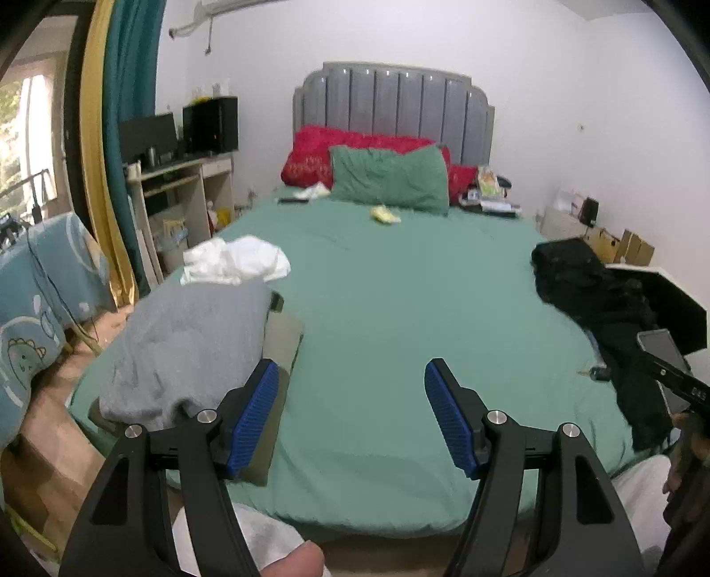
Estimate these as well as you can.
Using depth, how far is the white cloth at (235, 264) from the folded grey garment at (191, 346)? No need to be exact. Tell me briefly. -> My estimate is 15 inches.
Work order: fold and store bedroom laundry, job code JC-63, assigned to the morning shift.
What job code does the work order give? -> JC-63
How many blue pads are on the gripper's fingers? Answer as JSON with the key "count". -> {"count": 2}
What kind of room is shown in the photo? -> A bedroom
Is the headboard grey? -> Yes, the headboard is grey.
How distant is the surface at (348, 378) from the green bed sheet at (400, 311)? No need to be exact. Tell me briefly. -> 9 inches
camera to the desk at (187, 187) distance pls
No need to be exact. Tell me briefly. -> Roughly 62 inches from the viewpoint.
